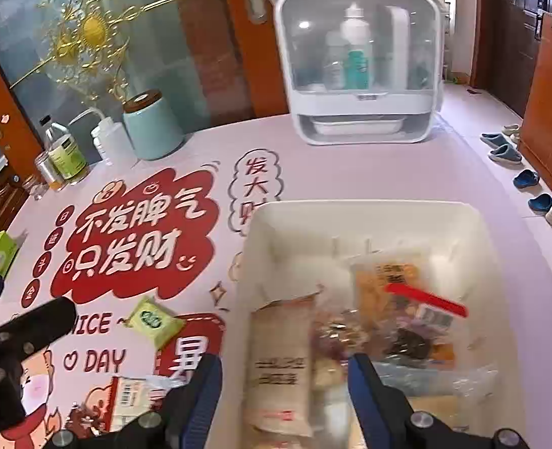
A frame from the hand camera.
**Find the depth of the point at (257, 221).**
roughly 30.9 cm

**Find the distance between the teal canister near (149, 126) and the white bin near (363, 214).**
roughly 45.3 cm

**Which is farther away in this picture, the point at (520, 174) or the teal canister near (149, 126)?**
the point at (520, 174)

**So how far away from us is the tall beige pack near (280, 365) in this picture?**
roughly 23.7 cm

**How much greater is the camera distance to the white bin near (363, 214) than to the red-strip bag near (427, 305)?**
roughly 6.5 cm

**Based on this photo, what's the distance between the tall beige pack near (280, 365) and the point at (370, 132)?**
roughly 40.2 cm

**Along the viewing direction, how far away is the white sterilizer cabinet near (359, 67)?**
roughly 43.2 cm

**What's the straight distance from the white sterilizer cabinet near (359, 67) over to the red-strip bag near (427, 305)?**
roughly 37.4 cm

